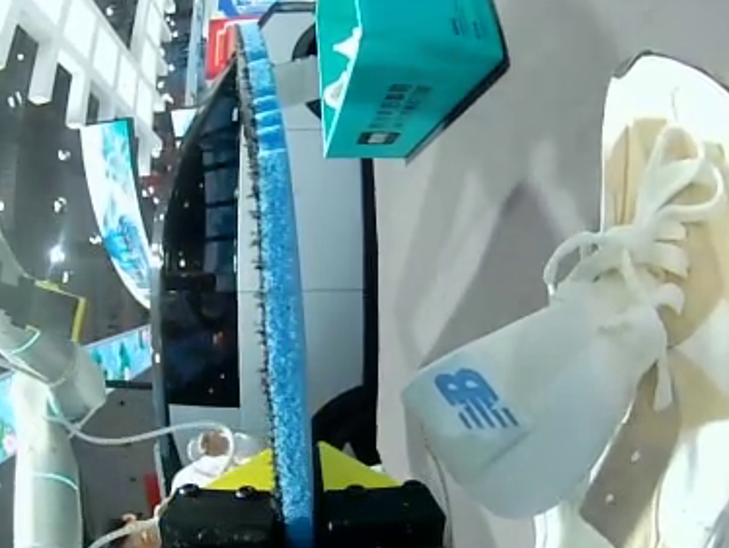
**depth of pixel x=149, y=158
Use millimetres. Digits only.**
6076

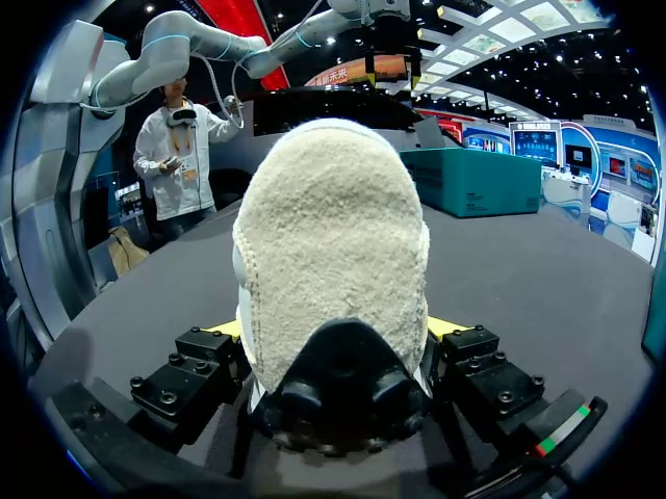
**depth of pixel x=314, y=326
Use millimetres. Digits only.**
59

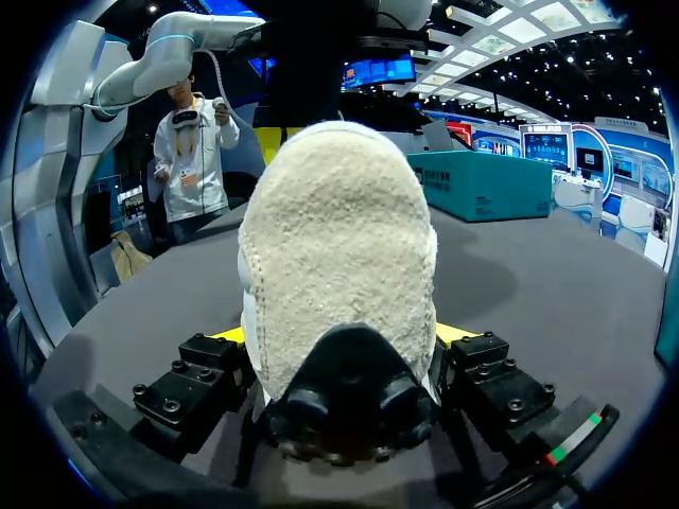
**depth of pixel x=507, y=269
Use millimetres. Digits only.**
210

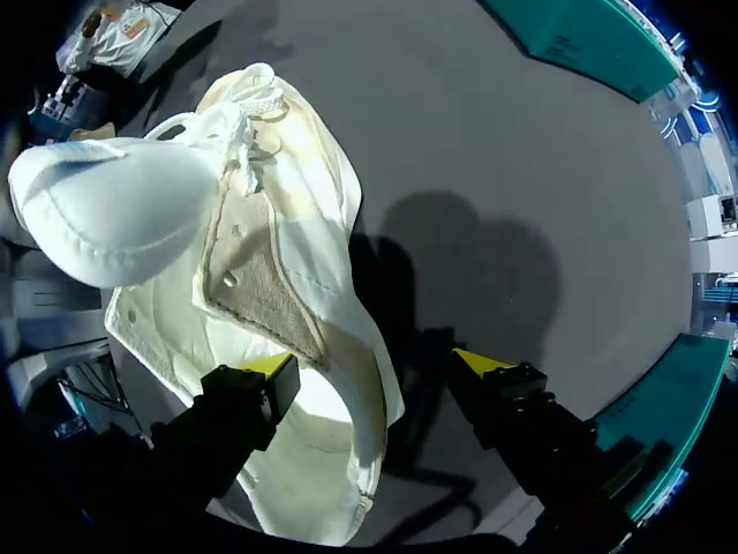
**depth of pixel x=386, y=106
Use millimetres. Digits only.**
164

